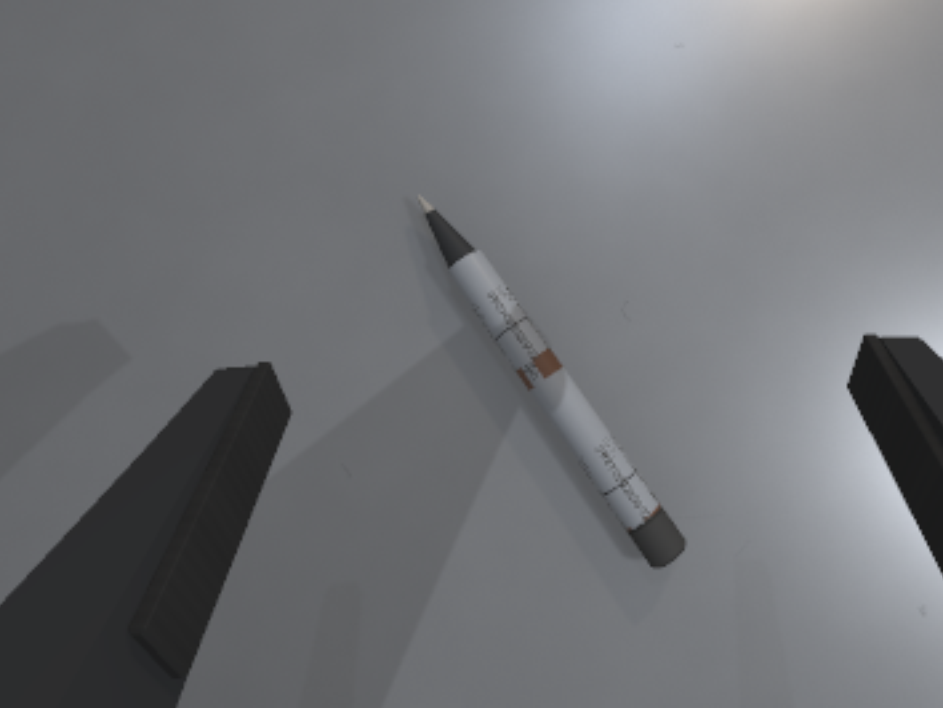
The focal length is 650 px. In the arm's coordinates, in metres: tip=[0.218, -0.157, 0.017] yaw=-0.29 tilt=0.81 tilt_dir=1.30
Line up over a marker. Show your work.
Marker: pixel (558, 397)
Spot straight below the gripper: (575, 376)
Gap right in the image ≈ -0.005 m
Gap up in the image ≈ -0.006 m
Image right, in the arm's axes = (cos(yaw), sin(yaw)) = (cos(-0.29), sin(-0.29)) = (0.958, -0.286)
Image up, in the arm's axes = (-sin(yaw), cos(yaw)) = (0.286, 0.958)
Move = gap right × image right + gap up × image up = -0.005 × (0.958, -0.286) + (-0.006) × (0.286, 0.958) = (-0.007, -0.004) m
Goal = tip + move = (0.218, -0.157) + (-0.007, -0.004) = (0.211, -0.161) m
Distance to move = √((-0.007)² + (-0.004)²) = 0.008 m
Already lined up (within 0.02 m)? 0.008 < 0.02, so yes
